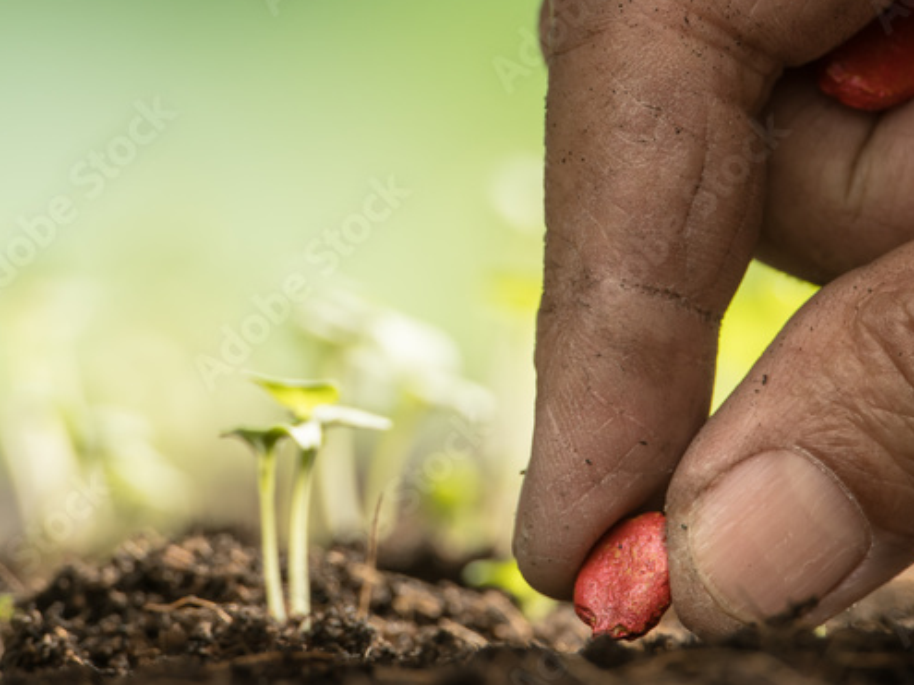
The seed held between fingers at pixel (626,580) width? 1.0 centimetres
